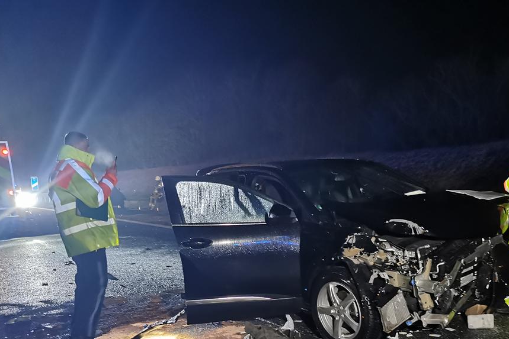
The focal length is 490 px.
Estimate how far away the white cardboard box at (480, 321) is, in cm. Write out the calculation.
Opposite edges: (467, 321), (494, 321)
Physical span: about 25.2 cm
Span in the image = 494 - 467 = 27 px
Depth = focal length * physical span / span in the image = 490 * 25.2 / 27 = 457.3 cm
